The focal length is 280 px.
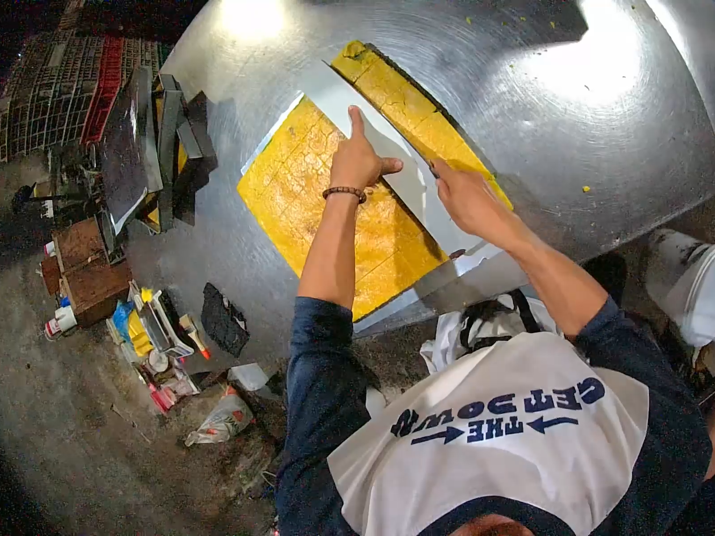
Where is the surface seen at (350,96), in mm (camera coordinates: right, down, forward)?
(-19, -293, 406)

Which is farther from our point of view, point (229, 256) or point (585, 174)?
point (229, 256)

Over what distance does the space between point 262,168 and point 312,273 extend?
34.0cm

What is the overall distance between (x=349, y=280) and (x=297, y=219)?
258mm

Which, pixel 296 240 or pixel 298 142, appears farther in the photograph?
pixel 296 240

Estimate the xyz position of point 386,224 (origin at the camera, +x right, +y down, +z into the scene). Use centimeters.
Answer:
(5.2, -7.7, 48.3)

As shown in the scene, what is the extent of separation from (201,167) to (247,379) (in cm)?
164.8

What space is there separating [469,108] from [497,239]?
0.833ft

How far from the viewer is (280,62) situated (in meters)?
0.475

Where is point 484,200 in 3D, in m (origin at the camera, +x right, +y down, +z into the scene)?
(0.151, -0.083, 0.300)

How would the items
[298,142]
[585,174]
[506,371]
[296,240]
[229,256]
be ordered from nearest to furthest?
[506,371] → [585,174] → [298,142] → [296,240] → [229,256]

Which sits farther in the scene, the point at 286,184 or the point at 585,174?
the point at 286,184

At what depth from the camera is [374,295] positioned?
1.782 ft

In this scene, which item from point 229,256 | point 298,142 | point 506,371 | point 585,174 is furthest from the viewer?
point 229,256

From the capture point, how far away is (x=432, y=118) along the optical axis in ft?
1.275

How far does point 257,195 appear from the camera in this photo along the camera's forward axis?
57.4 cm

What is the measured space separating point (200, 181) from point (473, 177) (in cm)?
70.6

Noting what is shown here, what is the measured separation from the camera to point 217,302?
843 mm

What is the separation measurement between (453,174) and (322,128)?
273 mm

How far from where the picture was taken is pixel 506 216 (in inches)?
11.47

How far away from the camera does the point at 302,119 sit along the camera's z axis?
1.555 feet

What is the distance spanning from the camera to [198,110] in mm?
588

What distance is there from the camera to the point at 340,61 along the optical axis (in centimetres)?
39.8
